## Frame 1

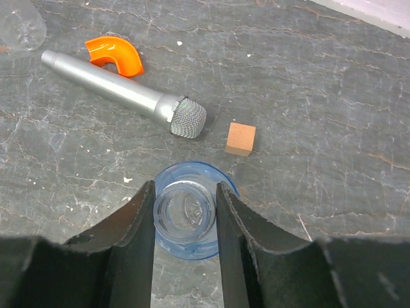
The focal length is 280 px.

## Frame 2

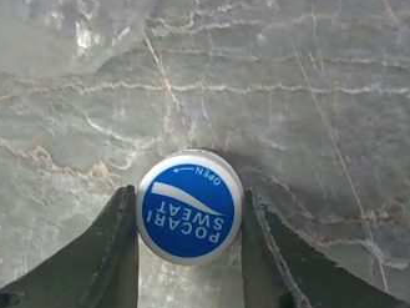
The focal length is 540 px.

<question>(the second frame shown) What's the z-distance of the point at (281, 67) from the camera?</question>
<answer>approximately 0.151 meters</answer>
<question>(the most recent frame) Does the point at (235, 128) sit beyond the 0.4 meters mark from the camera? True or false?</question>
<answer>false</answer>
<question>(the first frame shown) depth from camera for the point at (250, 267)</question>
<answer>approximately 0.063 meters</answer>
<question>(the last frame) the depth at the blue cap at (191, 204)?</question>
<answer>approximately 0.133 meters</answer>
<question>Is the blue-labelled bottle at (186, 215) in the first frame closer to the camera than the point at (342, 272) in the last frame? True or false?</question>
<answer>false</answer>
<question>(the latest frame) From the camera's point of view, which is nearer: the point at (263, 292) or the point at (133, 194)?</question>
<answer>the point at (263, 292)</answer>
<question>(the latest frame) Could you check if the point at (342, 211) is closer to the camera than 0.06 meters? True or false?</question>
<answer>false</answer>
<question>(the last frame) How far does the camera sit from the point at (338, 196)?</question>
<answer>approximately 0.146 meters</answer>
